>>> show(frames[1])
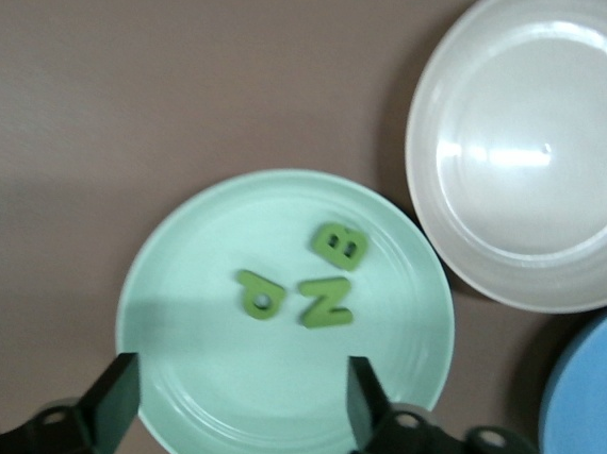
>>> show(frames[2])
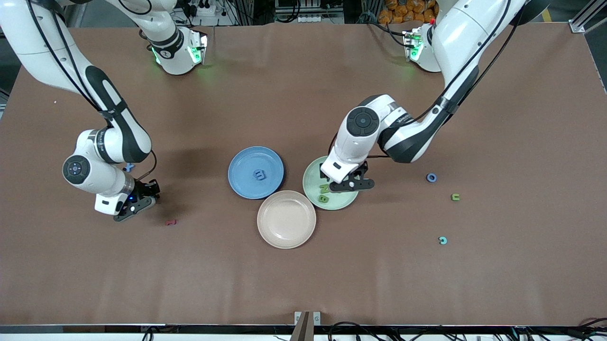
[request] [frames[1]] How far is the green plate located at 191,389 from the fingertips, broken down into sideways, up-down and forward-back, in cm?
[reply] 3.9 to the left / 5.0 down / 9.1 forward
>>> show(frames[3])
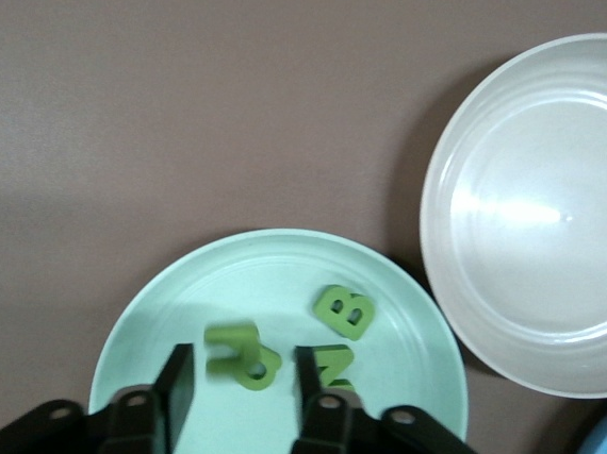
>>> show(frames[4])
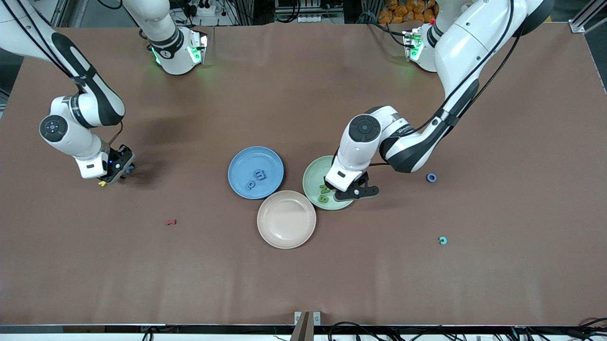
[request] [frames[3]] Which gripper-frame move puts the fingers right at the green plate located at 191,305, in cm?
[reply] 3.2 to the left / 1.2 up / 6.3 forward
